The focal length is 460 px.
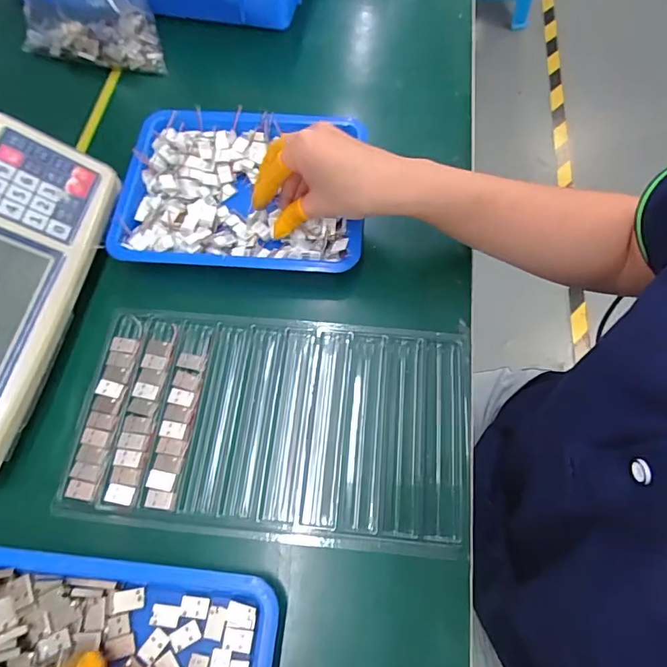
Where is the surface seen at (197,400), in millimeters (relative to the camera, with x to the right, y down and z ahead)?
(-105, 52, 354)

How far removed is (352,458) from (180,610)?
0.150 m

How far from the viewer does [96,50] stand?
0.503 meters

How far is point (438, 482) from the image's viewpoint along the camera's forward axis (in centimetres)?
33.5

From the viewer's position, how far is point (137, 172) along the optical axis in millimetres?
418

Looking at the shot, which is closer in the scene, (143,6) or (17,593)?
(17,593)

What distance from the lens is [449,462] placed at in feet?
1.121

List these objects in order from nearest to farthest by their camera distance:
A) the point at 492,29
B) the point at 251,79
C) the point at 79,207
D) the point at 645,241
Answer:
the point at 645,241 < the point at 79,207 < the point at 251,79 < the point at 492,29

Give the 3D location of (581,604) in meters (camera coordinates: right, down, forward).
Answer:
(0.121, 0.132, 0.221)

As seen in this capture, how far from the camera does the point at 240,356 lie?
0.371 m

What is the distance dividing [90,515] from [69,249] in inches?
8.22

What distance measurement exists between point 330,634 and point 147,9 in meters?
0.629

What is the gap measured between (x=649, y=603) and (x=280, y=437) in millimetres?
238

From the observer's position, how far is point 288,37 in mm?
548

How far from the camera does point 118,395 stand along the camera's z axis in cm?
35.4

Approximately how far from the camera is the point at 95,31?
0.523m

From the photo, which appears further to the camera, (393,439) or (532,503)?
(393,439)

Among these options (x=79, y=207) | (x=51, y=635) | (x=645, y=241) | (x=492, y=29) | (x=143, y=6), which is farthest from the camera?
(x=492, y=29)

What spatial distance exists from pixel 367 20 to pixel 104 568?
611 millimetres

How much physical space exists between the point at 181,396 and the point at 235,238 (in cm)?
14.6

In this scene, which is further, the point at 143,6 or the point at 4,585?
the point at 143,6

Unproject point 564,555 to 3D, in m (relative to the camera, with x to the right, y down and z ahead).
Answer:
(0.122, 0.117, 0.239)

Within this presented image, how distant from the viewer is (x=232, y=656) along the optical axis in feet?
0.936
